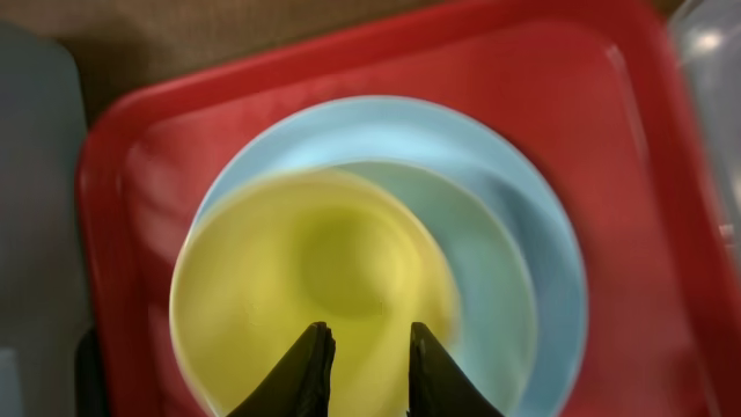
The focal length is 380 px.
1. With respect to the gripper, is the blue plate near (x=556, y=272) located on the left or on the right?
Right.
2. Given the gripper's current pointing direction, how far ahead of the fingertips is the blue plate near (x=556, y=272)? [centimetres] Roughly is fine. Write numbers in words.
Seven centimetres.
